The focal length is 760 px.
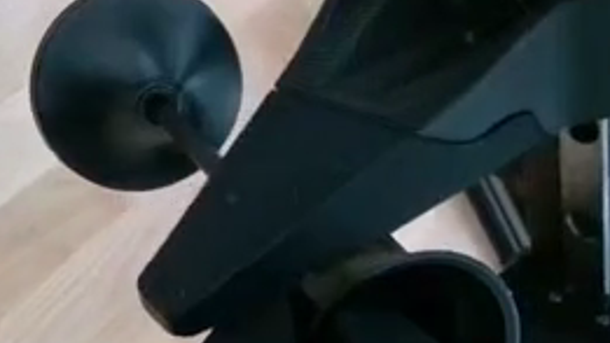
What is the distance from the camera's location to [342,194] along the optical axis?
93 mm

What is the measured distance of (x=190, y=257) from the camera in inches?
3.72

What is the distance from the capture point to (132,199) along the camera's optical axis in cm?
46.1

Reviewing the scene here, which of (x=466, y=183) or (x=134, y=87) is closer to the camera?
(x=466, y=183)

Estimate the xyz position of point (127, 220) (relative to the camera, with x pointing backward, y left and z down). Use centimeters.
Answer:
(-45.6, 11.0, 3.0)

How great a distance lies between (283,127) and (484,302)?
3.5 cm

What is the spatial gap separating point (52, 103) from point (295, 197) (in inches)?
3.56

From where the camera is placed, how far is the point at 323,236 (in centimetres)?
9.3

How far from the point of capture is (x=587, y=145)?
0.138m

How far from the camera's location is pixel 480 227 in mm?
717

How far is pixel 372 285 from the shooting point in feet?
0.308

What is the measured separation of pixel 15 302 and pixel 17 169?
74 millimetres

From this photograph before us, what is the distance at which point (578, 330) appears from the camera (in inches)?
5.81

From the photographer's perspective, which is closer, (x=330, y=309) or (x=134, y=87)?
(x=330, y=309)

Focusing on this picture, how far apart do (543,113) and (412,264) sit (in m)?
0.027

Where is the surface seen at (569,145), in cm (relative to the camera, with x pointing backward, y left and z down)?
(-14.2, -4.7, -0.5)

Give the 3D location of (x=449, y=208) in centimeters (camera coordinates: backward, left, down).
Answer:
(-68.9, -12.5, 3.3)

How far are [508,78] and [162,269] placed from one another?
0.050 meters

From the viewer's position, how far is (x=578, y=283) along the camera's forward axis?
154 millimetres
